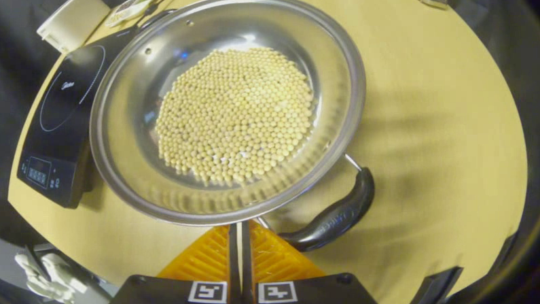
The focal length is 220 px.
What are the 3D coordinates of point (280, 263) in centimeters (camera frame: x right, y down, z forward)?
(0.7, 6.3, 9.6)

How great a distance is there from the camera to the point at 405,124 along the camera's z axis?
209mm

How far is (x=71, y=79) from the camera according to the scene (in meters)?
0.24

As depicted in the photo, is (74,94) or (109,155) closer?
(109,155)

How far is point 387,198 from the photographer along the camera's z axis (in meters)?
0.19

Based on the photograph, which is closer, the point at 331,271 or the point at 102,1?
the point at 331,271

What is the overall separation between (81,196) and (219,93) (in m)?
0.24

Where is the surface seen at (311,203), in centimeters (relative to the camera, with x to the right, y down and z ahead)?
(4.0, 5.6, 20.1)

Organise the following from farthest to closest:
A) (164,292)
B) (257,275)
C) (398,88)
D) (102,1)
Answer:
(102,1)
(398,88)
(257,275)
(164,292)

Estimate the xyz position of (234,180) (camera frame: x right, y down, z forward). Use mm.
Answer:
(-33, 31, 202)

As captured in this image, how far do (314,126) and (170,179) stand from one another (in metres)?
0.15

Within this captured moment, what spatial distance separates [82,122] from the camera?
8.26 inches

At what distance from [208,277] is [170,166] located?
0.519ft

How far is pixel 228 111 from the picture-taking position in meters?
0.23

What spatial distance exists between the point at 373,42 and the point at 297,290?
0.32 m

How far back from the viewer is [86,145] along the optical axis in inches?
8.11

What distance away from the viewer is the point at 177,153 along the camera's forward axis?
218 mm

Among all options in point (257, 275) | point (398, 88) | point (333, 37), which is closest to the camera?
point (257, 275)

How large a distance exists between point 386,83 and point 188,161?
250 millimetres

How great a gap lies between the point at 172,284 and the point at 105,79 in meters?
0.25

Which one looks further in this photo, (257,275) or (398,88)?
(398,88)

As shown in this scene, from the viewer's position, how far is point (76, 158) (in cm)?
19.5

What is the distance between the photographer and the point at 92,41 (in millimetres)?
373
